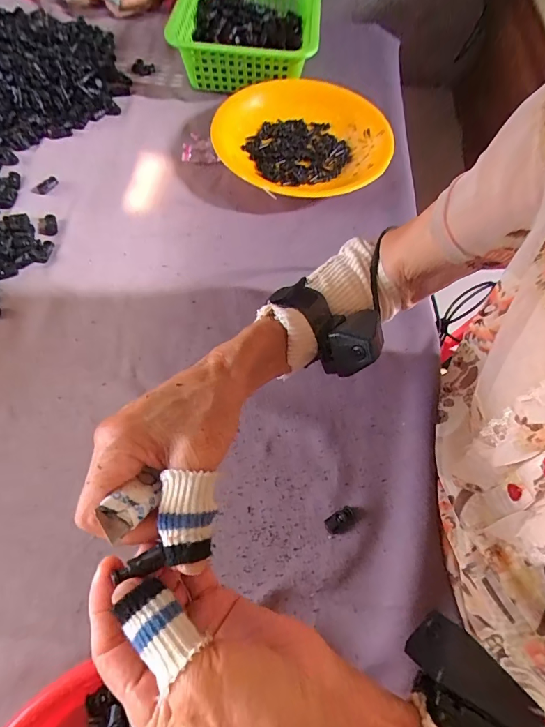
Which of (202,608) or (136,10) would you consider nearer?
(202,608)

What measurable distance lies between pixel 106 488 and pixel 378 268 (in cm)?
27.4

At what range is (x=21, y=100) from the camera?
0.554 meters

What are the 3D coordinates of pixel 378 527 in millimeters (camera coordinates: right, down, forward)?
(94, 146, 348)

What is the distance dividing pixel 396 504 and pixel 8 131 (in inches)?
26.96

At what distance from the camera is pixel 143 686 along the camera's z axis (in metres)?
0.177

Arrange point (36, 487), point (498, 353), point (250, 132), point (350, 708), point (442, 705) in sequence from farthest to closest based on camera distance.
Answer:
1. point (250, 132)
2. point (36, 487)
3. point (498, 353)
4. point (442, 705)
5. point (350, 708)

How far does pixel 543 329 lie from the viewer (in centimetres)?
23.1

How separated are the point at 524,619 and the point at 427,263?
10.52 inches

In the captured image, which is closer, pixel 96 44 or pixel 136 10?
pixel 96 44

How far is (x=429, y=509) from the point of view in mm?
335

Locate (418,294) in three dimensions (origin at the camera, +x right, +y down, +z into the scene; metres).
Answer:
(0.131, -0.062, 0.353)

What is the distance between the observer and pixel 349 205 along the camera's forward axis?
53.6cm

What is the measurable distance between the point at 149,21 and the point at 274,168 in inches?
16.46

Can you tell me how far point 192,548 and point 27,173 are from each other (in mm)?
566

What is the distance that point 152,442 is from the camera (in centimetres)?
19.6

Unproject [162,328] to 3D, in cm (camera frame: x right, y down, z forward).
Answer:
(-12.2, -3.8, 43.5)

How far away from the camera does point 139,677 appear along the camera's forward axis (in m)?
0.178

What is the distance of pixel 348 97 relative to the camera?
0.597 metres

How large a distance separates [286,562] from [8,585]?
22.7 cm

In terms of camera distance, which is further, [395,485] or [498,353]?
[395,485]

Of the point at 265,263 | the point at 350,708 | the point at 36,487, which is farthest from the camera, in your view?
the point at 265,263

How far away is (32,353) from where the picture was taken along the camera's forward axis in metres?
0.416
